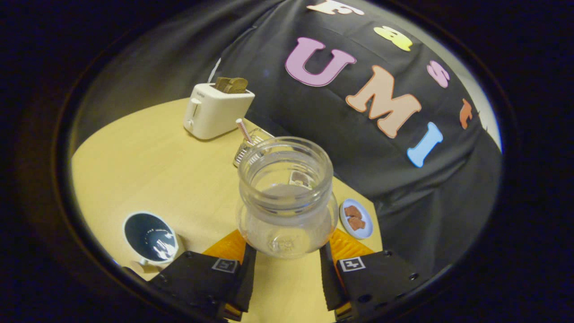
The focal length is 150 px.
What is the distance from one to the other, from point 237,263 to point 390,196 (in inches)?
37.92

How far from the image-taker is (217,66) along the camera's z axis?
620 mm

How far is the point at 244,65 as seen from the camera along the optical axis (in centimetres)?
62.7

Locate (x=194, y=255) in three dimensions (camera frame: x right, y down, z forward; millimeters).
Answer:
(-62, 67, 63)

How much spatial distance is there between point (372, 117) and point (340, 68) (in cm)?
32.7

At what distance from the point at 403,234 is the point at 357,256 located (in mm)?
1020

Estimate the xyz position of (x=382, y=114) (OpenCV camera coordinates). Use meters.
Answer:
(0.458, -0.303, 0.583)

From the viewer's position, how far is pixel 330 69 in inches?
21.57

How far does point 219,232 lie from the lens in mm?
233

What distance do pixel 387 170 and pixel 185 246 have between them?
0.92 m

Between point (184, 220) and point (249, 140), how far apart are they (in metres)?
0.24

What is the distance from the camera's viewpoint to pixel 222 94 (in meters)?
0.31

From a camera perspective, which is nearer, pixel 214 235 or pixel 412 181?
pixel 214 235

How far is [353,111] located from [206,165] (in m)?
0.68

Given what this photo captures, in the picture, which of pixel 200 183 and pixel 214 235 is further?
pixel 200 183

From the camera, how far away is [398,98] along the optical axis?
504 millimetres

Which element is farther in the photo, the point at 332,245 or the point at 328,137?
the point at 328,137

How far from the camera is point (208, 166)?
328 mm

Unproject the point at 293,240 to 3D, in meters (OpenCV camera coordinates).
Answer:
(0.003, 0.058, 0.090)

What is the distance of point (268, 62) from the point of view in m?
0.59

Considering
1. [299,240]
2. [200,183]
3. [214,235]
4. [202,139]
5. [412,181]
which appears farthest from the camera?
[412,181]

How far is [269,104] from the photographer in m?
0.74

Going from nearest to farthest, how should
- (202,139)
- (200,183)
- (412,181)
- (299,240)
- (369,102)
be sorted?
(299,240) → (200,183) → (202,139) → (369,102) → (412,181)
